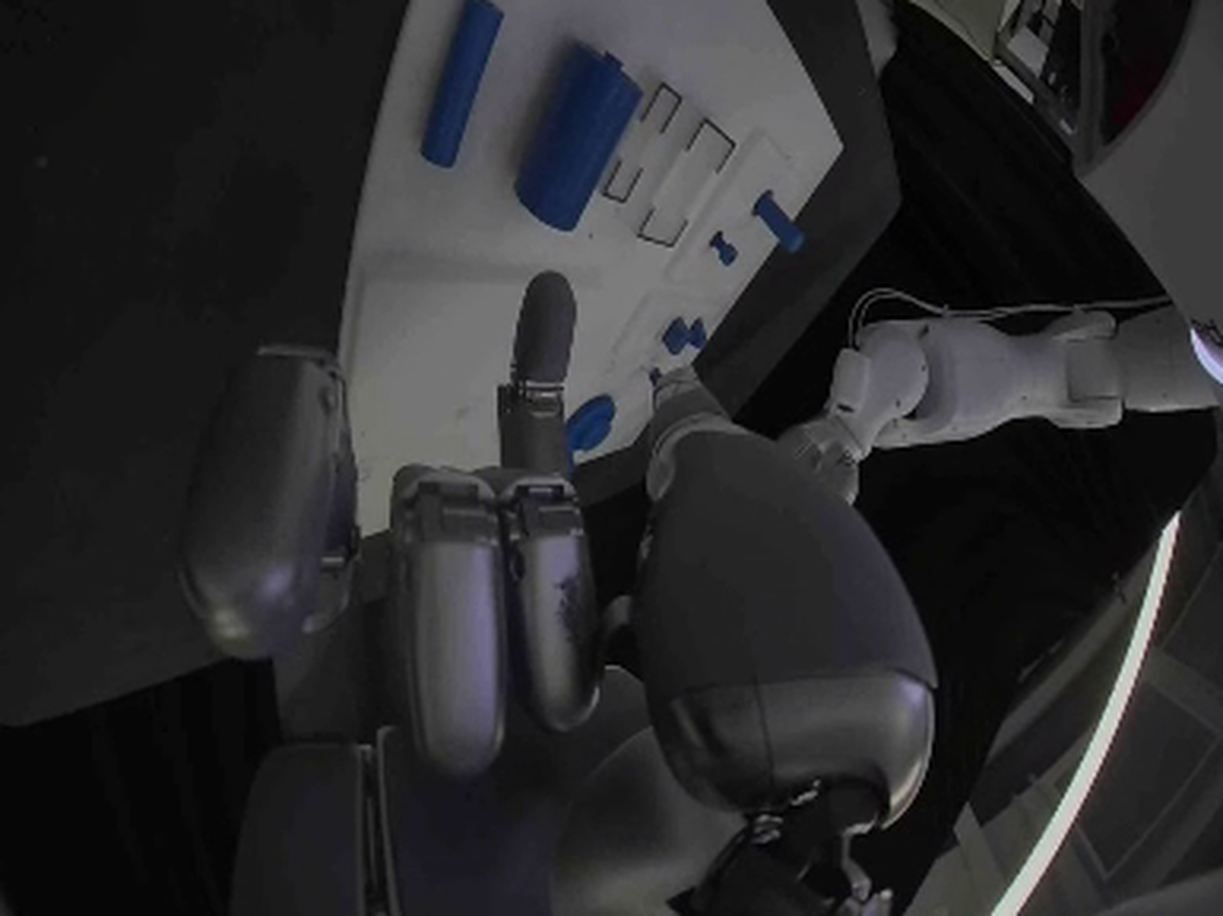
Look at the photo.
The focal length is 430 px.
Before I go further, how long is the cylinder at 594,128? Measure in centimetres. Approximately 6.0 cm
